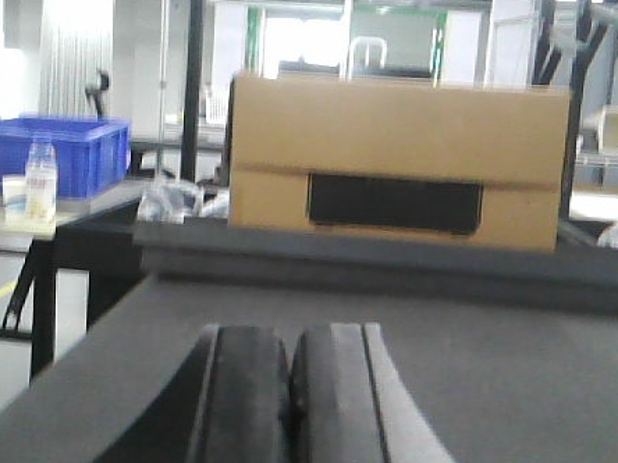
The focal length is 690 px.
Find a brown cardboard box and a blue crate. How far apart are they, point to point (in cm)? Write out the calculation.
Brown cardboard box: pixel (490, 145), depth ≈ 94.5 cm
Blue crate: pixel (91, 145), depth ≈ 162.8 cm
Offset in the image plane ≈ 73.3 cm
Depth offset = 162.8 - 94.5 = 68.3 cm
Distance = √(offset in the image plane² + depth offset²) = √(73.3² + 68.3²) = 100.2 cm
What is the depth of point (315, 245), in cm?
94.9
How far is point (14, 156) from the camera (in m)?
1.594
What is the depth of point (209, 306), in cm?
86.8
